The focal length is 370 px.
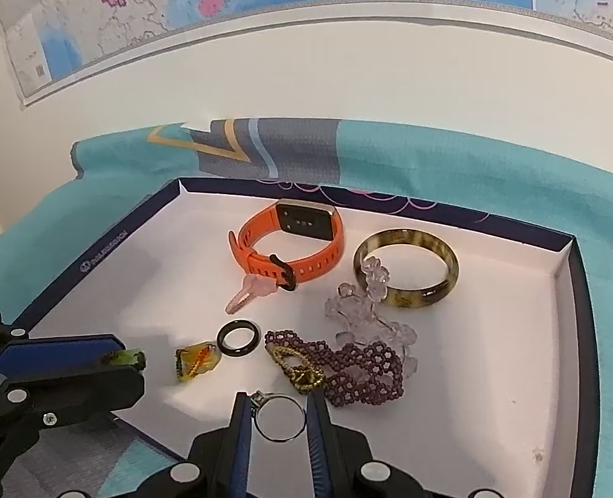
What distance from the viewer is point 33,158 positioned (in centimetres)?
62.7

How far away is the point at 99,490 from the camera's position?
0.122 metres

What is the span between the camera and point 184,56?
35.1 centimetres

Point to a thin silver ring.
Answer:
(279, 421)

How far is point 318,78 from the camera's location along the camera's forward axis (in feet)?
1.018

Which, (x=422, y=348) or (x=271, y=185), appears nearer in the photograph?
(x=422, y=348)

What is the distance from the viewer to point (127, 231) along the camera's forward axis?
25.8 centimetres

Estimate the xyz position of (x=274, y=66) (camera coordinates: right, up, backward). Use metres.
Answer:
(-0.027, 0.175, -0.320)

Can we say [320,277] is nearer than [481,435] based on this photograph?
No

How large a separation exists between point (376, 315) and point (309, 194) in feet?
0.351

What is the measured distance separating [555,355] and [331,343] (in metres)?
0.120

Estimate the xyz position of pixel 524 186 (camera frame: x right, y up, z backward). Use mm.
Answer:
(172, 56, -254)

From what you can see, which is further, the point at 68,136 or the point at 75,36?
the point at 68,136

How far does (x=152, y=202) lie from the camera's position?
0.913 feet

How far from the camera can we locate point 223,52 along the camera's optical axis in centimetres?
33.1

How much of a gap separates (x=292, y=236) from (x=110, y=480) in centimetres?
18.8

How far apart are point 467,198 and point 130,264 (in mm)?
266

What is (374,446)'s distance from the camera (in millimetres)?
132
